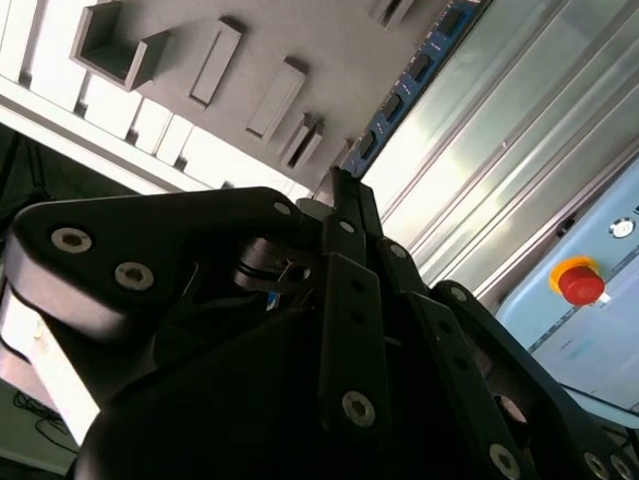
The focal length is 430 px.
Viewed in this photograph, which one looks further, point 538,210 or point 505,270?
point 505,270

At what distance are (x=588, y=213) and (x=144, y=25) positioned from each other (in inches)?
13.10

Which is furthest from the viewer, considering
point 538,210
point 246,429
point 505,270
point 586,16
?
point 505,270

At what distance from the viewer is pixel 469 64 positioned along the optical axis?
11.24 inches

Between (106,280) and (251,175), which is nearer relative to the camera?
(106,280)

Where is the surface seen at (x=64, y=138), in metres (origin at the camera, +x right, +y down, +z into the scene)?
(-0.191, -0.076, 0.317)

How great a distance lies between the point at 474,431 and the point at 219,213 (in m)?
0.066

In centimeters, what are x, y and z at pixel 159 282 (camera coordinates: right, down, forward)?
(-2.7, 0.7, 7.3)

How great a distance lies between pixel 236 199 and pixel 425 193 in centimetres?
25.6

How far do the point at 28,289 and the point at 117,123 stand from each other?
0.281m

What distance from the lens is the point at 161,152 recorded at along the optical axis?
326 millimetres

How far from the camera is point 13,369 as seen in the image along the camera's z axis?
0.275 feet

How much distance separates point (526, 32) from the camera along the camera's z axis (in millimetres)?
274

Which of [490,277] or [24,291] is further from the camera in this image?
[490,277]

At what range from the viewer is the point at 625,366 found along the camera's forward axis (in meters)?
0.398

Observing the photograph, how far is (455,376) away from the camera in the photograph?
0.080 meters

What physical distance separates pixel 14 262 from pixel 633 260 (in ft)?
1.287

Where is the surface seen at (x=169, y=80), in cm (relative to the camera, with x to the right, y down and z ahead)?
(-10.2, -10.9, 28.9)

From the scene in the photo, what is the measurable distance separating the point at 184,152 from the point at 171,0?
0.342 ft

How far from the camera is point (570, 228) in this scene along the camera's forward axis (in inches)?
12.72

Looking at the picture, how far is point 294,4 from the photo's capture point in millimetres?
263

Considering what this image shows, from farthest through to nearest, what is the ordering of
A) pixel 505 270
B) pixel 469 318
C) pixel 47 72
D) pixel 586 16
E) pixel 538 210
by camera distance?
pixel 505 270 → pixel 538 210 → pixel 47 72 → pixel 586 16 → pixel 469 318

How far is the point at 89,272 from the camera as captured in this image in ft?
0.224
